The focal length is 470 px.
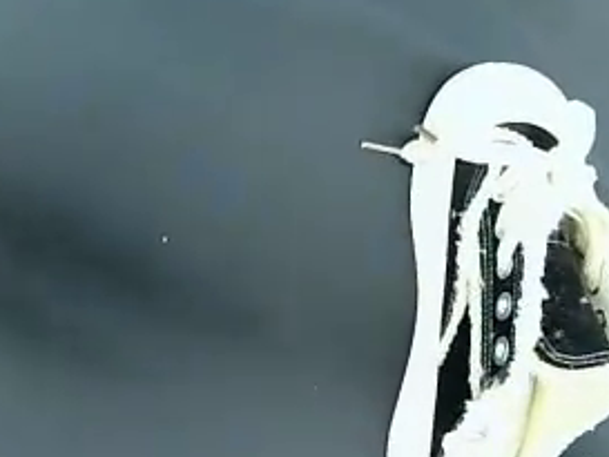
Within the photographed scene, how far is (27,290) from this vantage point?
0.709 feet

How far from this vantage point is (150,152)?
23.2cm

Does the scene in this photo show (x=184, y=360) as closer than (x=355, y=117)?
Yes

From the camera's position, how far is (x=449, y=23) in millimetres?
268

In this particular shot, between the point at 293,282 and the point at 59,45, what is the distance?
190mm

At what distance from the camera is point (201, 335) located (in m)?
0.23

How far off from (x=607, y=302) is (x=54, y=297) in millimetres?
264

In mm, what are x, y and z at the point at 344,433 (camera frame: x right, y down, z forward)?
(21, 111, 239)

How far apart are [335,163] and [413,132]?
49 mm

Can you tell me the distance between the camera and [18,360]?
0.21 meters

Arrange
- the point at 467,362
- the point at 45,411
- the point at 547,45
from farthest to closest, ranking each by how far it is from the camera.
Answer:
the point at 547,45
the point at 45,411
the point at 467,362

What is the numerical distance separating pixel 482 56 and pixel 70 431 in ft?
1.06

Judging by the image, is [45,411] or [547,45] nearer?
[45,411]

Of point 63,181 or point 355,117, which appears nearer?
point 63,181

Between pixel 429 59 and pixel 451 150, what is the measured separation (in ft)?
0.26

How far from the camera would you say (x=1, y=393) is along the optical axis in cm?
20.8

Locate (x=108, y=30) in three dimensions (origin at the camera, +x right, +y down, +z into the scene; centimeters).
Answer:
(-10.8, -11.6, 23.2)

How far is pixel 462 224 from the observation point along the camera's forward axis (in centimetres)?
20.1

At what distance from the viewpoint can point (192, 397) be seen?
0.23 metres

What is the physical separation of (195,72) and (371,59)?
0.316 feet

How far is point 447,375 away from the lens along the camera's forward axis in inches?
7.85

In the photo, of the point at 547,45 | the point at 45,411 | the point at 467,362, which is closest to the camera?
the point at 467,362

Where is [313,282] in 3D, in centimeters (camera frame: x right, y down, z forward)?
(0.5, 2.7, 24.2)
